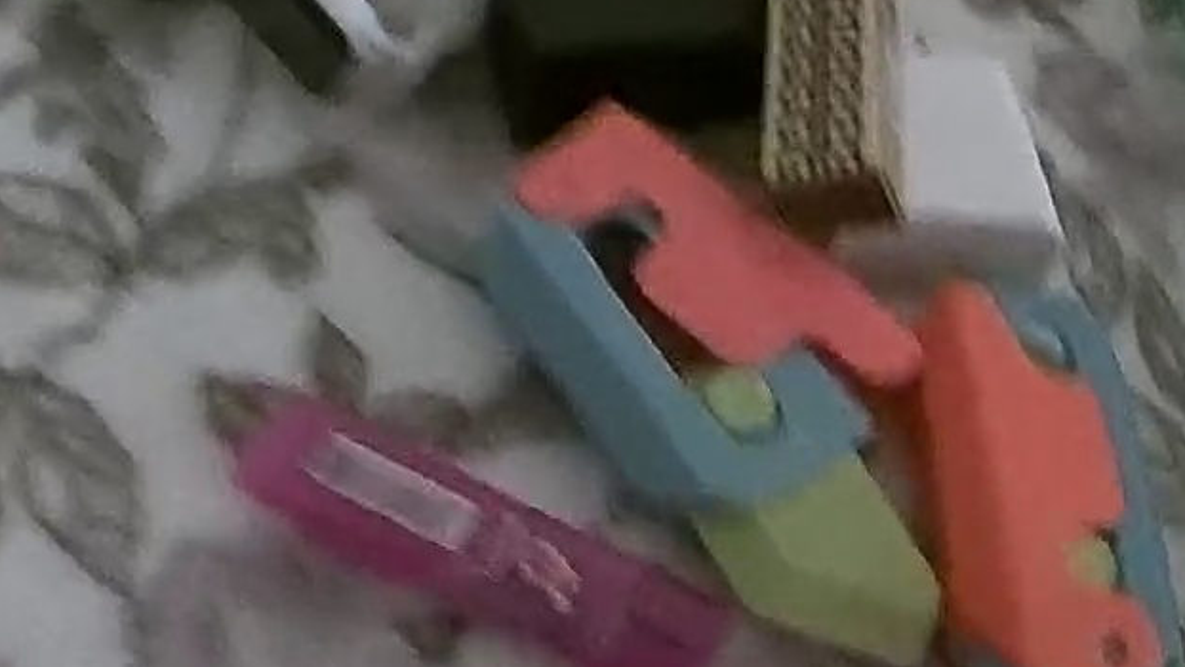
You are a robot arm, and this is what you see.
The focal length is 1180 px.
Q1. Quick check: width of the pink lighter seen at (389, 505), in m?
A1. approx. 0.019 m

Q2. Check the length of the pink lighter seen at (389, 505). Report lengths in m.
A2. approx. 0.080 m

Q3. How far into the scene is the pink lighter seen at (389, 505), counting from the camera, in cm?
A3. approx. 17.8 cm

